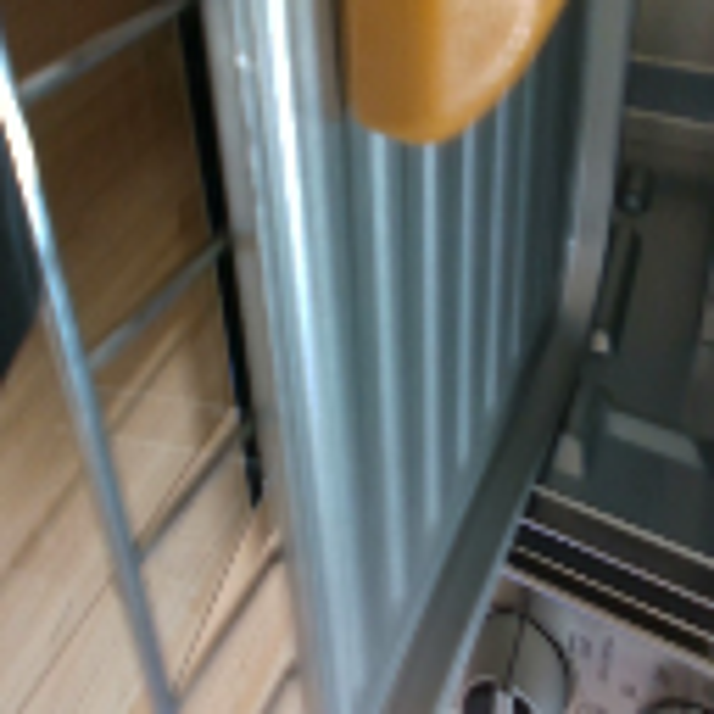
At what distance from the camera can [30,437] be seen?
0.625 ft

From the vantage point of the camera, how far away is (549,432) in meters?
0.251

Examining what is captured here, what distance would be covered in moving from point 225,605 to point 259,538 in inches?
1.08

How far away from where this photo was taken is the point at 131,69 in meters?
0.203

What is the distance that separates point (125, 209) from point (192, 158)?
0.105ft

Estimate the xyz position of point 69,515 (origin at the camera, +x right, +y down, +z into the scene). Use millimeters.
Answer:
(-86, 36, 208)

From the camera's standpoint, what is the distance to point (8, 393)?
7.18 inches

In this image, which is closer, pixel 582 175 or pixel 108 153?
pixel 108 153

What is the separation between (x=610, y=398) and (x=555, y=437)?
33 mm

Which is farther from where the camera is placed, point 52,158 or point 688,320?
point 688,320

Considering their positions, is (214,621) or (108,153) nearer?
(108,153)

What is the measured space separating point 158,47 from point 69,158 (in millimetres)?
43

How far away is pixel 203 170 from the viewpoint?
0.779ft

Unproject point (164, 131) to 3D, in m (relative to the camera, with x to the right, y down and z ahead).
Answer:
(-0.061, -0.053, 0.219)

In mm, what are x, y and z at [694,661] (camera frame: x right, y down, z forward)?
(108, 74, 224)

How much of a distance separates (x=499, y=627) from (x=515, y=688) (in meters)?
0.018

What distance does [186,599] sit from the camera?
0.269m

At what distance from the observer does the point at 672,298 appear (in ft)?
1.014

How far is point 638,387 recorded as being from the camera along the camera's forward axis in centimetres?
27.9

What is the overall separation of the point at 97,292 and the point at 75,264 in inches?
0.43

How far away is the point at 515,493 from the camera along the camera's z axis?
226 millimetres
